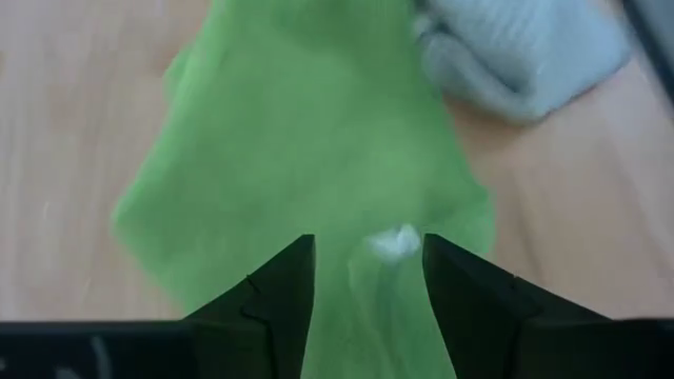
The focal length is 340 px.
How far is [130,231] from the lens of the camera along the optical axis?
6.00 inches

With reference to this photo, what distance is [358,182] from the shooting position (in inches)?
6.38

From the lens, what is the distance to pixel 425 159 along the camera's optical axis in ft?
0.553

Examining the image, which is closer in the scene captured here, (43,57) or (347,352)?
(347,352)

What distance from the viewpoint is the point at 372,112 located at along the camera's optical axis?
0.175 meters

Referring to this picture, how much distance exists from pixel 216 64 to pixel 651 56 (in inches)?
10.00

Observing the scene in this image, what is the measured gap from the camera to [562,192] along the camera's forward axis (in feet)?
0.554

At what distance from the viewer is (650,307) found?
0.494 ft

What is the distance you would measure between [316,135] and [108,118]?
0.350 feet

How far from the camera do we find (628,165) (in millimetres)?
176

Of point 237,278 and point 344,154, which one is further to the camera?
point 344,154

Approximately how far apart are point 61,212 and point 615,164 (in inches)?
10.75

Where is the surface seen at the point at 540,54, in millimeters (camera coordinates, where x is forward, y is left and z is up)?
(154, -92, 63)

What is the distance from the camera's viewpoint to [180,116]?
17.0 cm

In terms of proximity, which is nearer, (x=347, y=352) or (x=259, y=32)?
(x=347, y=352)

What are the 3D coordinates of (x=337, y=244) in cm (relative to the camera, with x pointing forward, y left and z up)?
(15.1, 0.1, -2.3)

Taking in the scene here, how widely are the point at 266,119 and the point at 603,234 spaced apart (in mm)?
173
